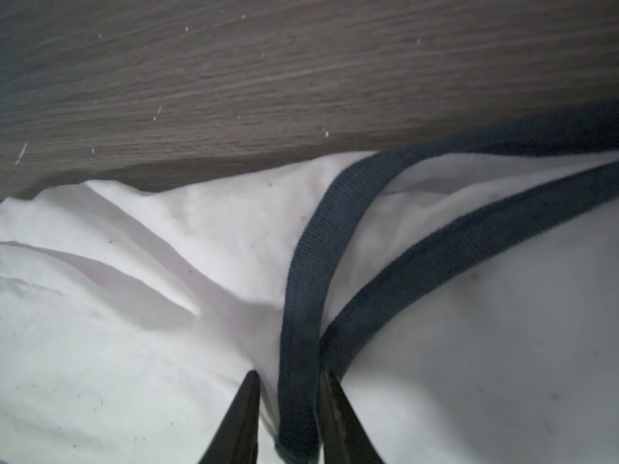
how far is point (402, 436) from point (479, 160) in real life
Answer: 105 mm
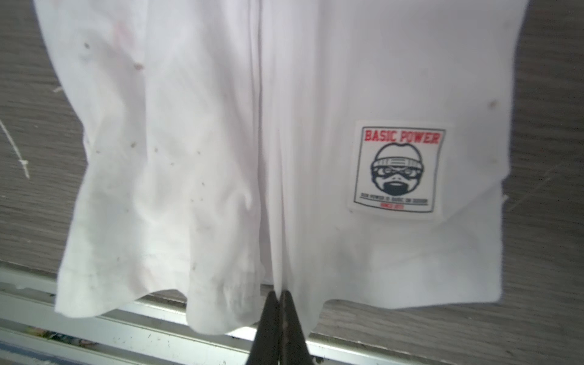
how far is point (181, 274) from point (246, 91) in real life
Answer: 93 mm
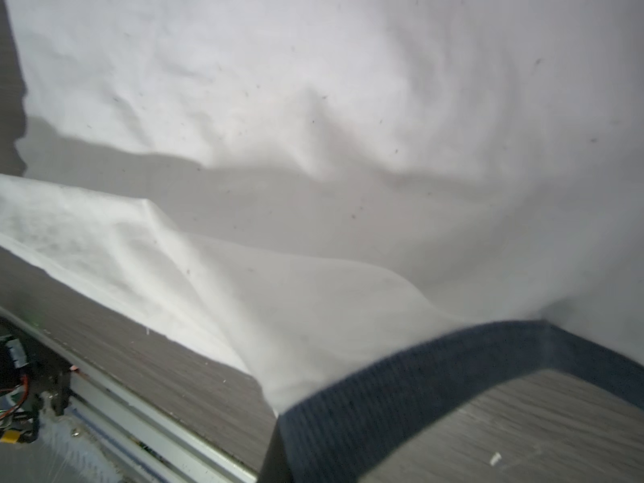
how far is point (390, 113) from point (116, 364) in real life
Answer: 346 mm
